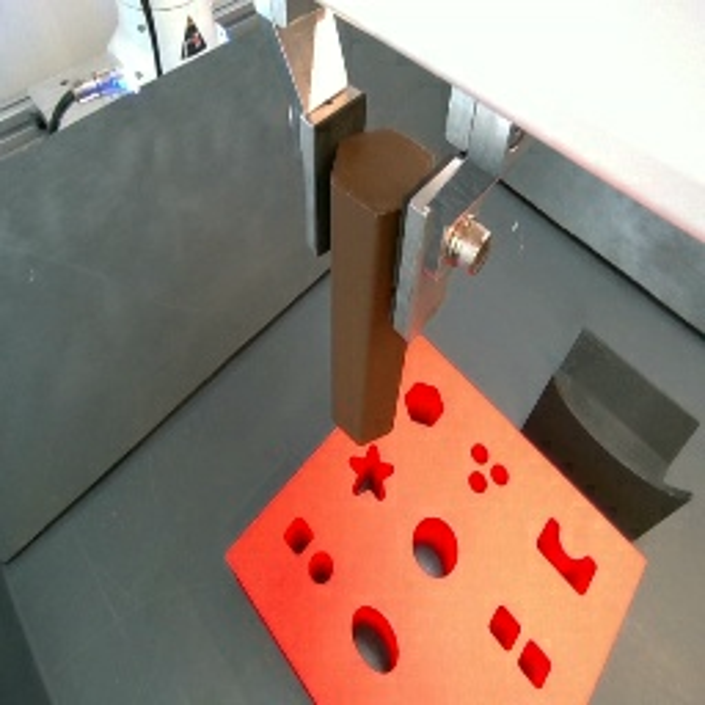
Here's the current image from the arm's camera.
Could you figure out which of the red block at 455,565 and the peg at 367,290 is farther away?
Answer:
the red block
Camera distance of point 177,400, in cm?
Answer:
approximately 42.4 cm
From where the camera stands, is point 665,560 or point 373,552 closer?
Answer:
point 373,552
